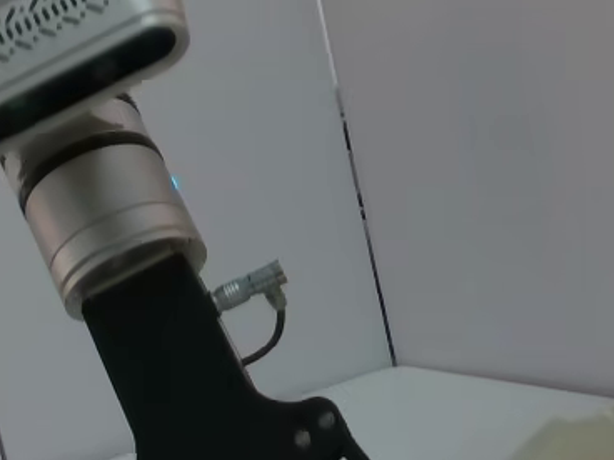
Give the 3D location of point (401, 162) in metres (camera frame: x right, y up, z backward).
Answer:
(0.088, 0.063, -0.952)

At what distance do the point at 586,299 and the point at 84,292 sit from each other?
525 mm

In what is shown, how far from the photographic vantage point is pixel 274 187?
97.8 cm

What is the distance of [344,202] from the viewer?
1.01 metres

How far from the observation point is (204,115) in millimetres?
949

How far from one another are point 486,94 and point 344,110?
8.11 inches

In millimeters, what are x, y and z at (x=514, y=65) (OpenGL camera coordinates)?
(161, 127, -802)

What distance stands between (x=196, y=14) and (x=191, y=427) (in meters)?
0.66

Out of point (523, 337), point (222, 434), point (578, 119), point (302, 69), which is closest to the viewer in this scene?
point (222, 434)

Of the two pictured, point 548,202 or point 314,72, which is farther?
point 314,72

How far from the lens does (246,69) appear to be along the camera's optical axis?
967 mm

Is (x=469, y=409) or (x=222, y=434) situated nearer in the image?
(x=222, y=434)

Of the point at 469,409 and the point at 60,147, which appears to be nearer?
the point at 60,147

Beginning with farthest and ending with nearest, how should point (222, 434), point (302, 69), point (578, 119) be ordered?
point (302, 69)
point (578, 119)
point (222, 434)

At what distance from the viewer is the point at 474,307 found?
90.7 cm

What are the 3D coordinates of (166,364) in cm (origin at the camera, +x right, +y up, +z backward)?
(-4.9, -4.7, -35.0)

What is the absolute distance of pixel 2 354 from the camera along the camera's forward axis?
86.7 cm

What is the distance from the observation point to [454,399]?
862 mm

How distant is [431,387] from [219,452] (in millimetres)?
596

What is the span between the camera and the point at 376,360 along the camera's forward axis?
1.02 m

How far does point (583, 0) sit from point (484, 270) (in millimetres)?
252

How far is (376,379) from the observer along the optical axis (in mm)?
987

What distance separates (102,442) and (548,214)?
437 millimetres
